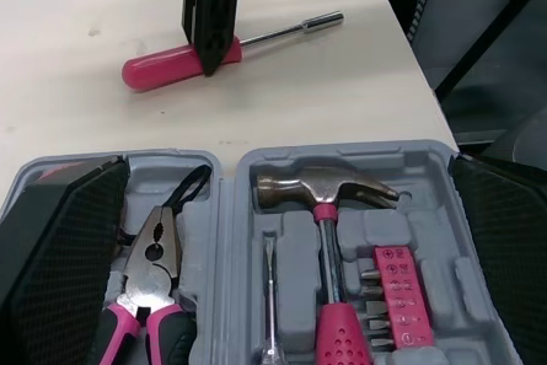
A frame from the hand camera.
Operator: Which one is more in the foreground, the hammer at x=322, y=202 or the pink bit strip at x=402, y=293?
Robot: pink bit strip
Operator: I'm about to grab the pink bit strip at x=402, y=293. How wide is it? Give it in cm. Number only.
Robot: 1.7
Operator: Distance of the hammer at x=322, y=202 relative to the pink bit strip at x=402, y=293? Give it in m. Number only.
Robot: 0.058
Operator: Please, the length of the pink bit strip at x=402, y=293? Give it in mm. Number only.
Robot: 44
